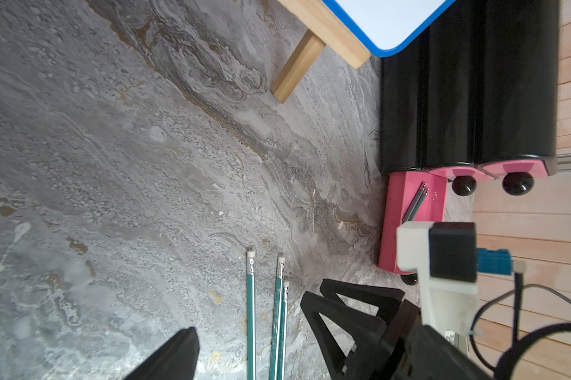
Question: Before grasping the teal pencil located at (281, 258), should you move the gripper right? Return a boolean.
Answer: false

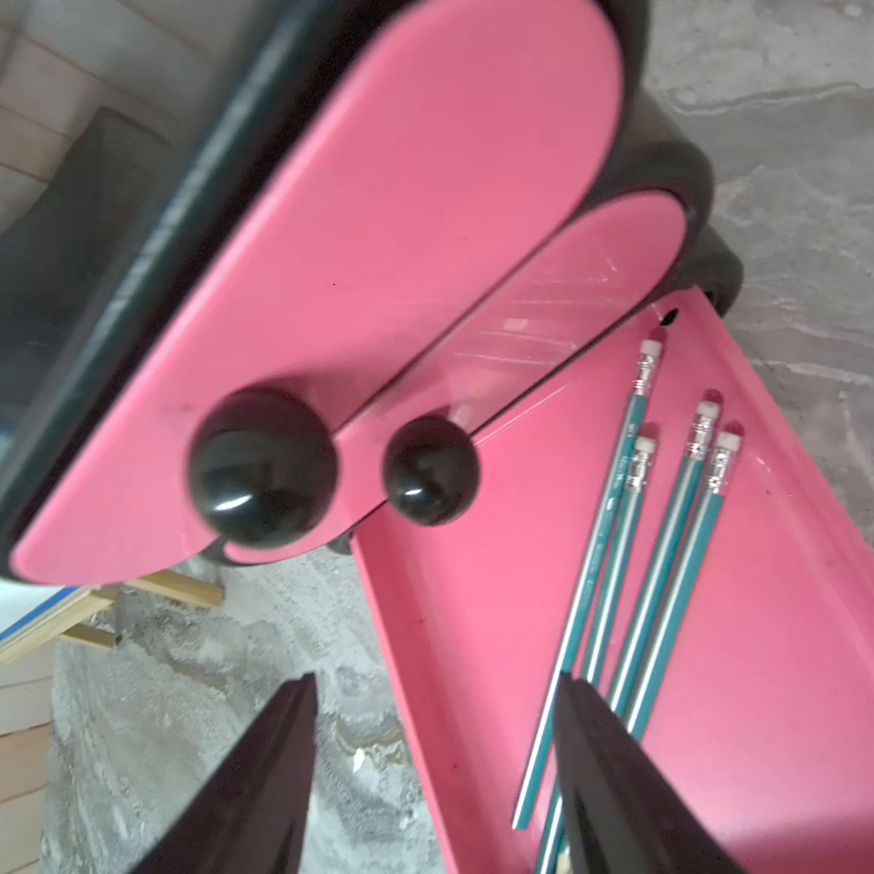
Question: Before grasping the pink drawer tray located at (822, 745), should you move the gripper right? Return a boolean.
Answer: true

